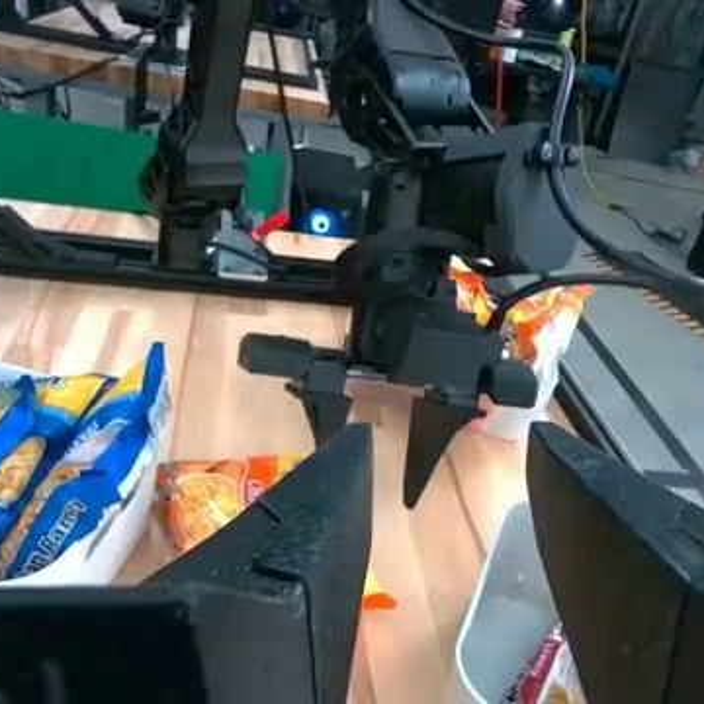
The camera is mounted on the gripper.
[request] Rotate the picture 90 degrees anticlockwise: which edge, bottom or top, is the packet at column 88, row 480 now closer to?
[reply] Bottom
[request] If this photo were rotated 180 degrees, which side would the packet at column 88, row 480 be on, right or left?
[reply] Right
